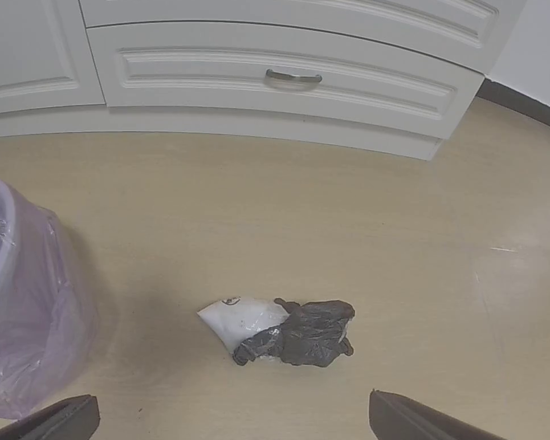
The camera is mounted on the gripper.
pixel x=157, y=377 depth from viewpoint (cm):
35
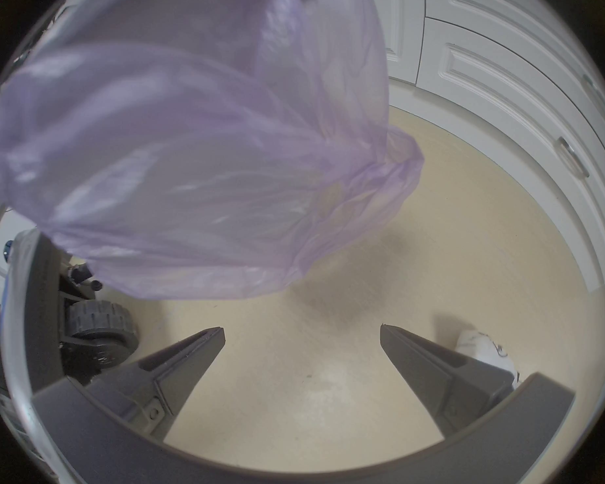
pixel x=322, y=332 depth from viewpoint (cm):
18
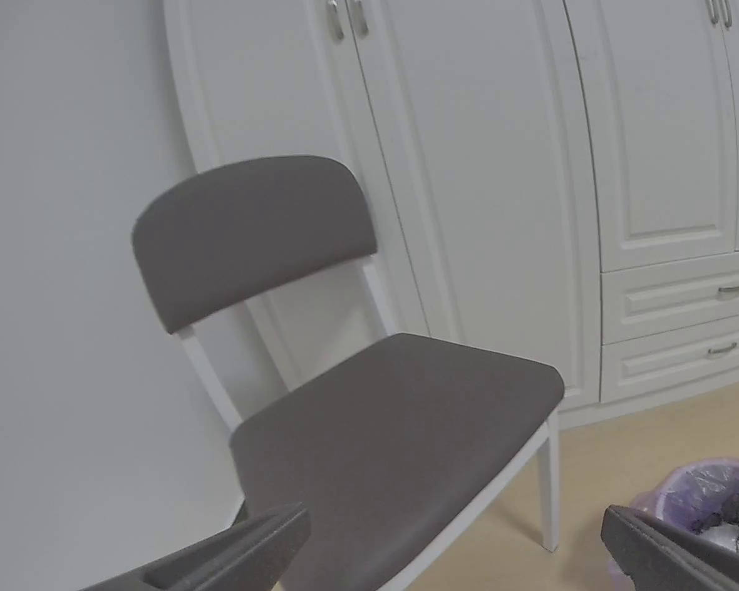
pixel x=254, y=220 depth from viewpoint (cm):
51
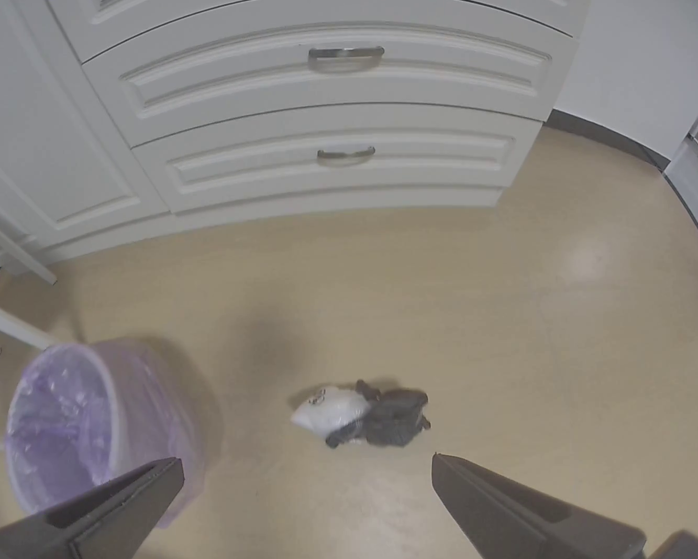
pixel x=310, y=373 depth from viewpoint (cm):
45
